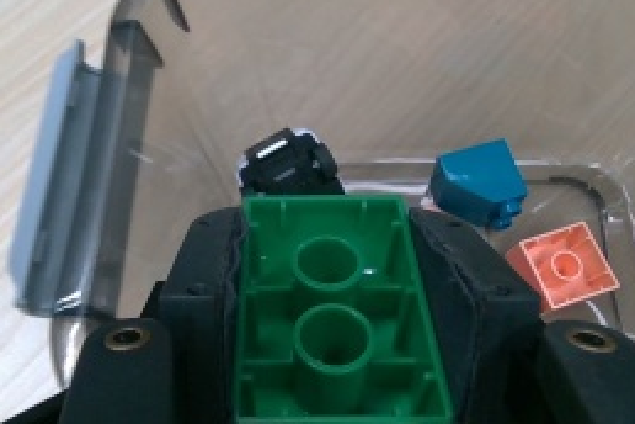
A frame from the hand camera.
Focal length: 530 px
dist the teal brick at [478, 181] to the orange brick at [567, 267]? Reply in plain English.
Around 5.3 cm, point to point.
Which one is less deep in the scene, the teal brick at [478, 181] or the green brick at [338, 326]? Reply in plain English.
Should be the green brick.
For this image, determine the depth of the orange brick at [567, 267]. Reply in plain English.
23.0 cm, roughly.
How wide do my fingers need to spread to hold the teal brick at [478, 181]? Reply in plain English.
Around 3.9 cm across.
